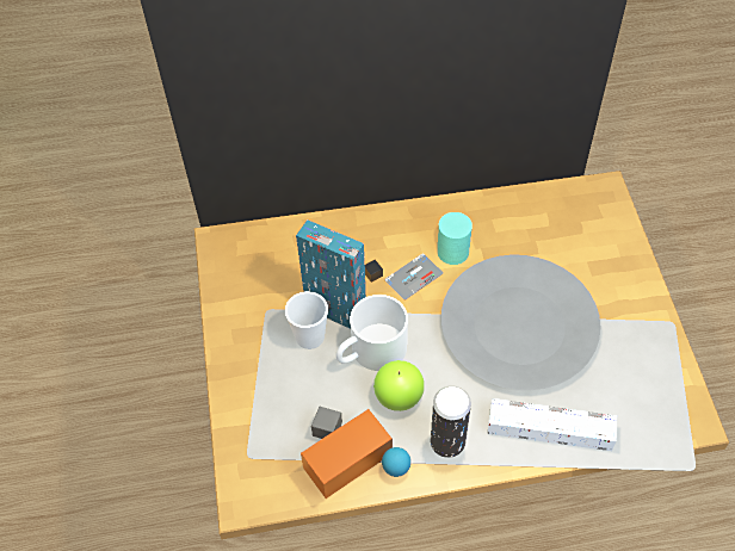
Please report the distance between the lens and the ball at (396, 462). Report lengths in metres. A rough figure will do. About 1.4 m
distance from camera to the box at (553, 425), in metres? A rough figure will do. About 1.4 m
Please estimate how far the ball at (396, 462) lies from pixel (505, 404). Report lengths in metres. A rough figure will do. About 0.2 m
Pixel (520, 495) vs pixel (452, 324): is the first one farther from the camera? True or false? True
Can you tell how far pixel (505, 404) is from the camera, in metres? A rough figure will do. About 1.5 m
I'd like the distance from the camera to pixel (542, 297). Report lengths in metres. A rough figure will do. About 1.6 m
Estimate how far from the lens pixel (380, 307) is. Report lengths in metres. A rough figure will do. About 1.5 m
